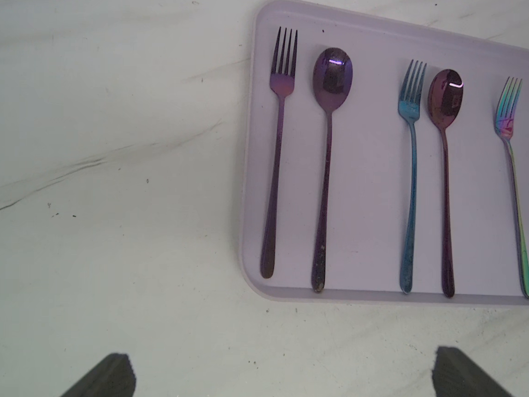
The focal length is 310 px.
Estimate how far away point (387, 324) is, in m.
0.267
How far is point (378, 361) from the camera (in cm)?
26.0
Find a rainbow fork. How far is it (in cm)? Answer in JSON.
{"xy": [514, 178], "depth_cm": 32.5}
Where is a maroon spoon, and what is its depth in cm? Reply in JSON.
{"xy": [445, 95], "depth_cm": 31.1}
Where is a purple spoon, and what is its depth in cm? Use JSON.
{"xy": [332, 74], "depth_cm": 28.9}
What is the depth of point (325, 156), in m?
0.288
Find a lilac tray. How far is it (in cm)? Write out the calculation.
Position in the image: (364, 197)
Edges: (424, 301), (431, 29)
Size in the image = √((431 − 424)² + (301 − 29)²) = 272 px
Actual size ≈ 27.2 cm
Depth = focal length × actual size / size in the image = 310 × 27.2 / 272 = 31.0 cm
